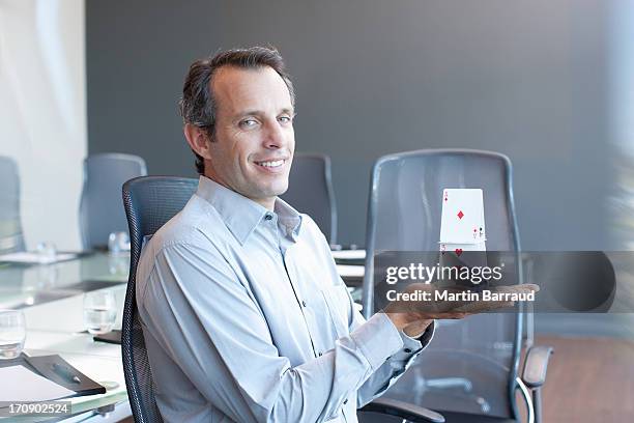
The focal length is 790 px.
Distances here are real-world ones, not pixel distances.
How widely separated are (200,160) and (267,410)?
558 millimetres

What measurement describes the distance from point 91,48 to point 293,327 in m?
5.51

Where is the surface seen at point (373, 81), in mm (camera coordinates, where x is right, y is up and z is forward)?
(400, 922, 5629)

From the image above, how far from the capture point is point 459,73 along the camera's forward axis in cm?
544

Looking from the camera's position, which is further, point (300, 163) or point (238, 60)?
point (300, 163)

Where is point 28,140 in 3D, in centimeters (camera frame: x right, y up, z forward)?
(-211, 52, 580)

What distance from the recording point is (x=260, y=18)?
19.3ft

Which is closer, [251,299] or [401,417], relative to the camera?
[251,299]

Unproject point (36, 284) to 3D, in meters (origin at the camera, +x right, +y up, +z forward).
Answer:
(-1.07, -0.28, 3.04)

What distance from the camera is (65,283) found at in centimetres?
304

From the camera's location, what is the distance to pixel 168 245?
4.33ft

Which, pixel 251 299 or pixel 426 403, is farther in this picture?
pixel 426 403

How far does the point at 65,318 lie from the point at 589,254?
137 inches

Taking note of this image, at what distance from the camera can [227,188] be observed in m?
1.50

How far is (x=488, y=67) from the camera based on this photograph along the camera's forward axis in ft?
17.6

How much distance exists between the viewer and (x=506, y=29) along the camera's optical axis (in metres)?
5.33

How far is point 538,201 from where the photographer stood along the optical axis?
17.4ft

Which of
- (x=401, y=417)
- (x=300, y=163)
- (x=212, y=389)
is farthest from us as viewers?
(x=300, y=163)

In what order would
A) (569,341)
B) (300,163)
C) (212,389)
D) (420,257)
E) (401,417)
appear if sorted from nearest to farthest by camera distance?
1. (212,389)
2. (401,417)
3. (420,257)
4. (300,163)
5. (569,341)

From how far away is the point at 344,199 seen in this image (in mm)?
5699

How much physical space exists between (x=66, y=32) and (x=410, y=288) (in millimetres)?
5551

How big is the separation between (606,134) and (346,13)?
1965 millimetres

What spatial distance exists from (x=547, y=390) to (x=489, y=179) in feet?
7.49
